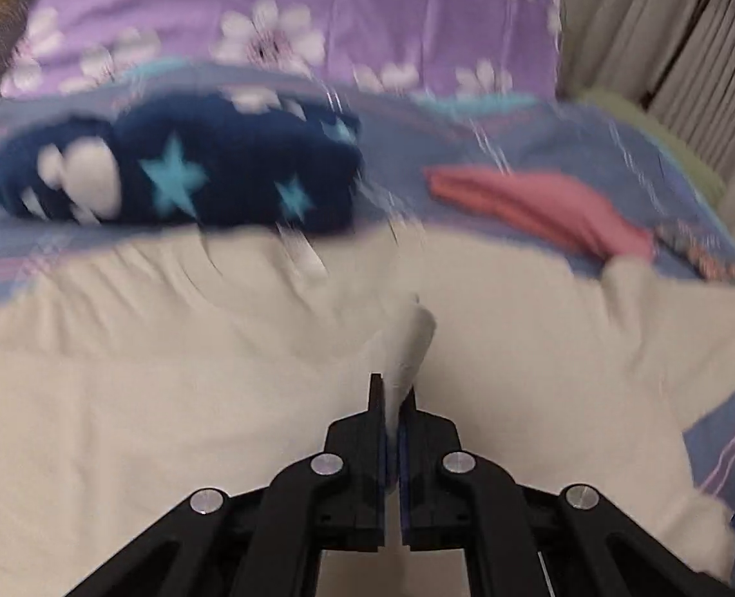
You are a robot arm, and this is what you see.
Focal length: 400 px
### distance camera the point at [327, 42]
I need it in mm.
743 mm

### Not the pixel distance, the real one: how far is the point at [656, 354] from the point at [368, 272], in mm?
251 mm

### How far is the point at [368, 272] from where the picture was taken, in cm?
27.4 cm

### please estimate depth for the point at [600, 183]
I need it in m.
0.597 m

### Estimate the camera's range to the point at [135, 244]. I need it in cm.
23.7 cm

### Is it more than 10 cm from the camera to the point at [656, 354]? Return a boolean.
True

